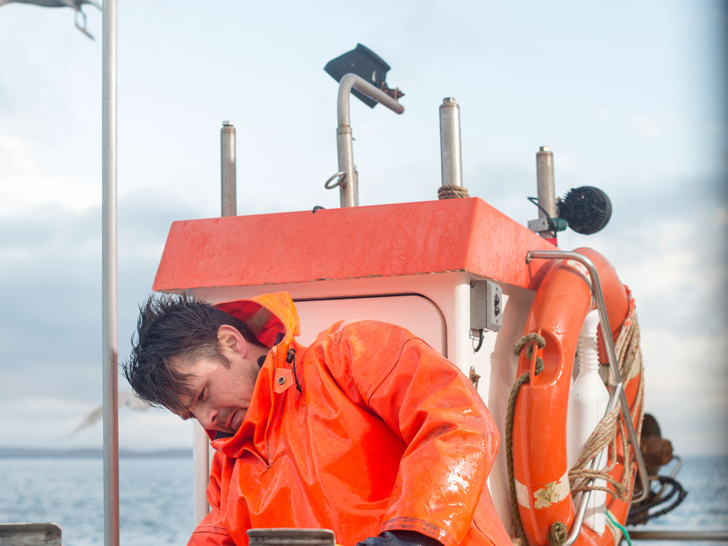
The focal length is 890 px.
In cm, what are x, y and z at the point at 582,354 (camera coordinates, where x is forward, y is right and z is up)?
(307, 74, -28)

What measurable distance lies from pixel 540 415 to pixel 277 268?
2.89 feet

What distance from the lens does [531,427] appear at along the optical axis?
264 centimetres

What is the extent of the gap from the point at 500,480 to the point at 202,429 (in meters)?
0.90

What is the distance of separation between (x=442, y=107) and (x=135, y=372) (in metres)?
1.29

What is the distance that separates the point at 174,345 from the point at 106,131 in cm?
57

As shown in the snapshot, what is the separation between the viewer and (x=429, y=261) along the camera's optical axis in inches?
91.7

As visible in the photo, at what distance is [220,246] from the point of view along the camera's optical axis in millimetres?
2611

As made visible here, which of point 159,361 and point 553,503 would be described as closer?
point 159,361

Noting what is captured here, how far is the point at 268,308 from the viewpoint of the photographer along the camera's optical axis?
2.03 m

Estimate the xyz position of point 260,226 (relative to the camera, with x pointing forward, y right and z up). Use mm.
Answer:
(2582, -300, 135)

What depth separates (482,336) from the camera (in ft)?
8.20

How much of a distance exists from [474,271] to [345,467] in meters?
0.76

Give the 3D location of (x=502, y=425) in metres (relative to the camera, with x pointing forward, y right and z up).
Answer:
(2.72, 0.42, -0.46)

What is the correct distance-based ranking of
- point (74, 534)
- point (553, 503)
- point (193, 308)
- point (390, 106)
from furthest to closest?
point (74, 534) > point (390, 106) > point (553, 503) > point (193, 308)

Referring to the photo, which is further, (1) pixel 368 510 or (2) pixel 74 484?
(2) pixel 74 484

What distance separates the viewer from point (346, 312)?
8.11ft

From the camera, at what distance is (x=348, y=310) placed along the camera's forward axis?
247 cm

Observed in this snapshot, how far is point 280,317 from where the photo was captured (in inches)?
79.4

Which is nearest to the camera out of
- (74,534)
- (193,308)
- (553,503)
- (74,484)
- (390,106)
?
(193,308)

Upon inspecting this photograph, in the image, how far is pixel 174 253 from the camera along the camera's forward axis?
8.68 feet

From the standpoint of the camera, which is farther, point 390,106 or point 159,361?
point 390,106

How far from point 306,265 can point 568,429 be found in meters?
1.08
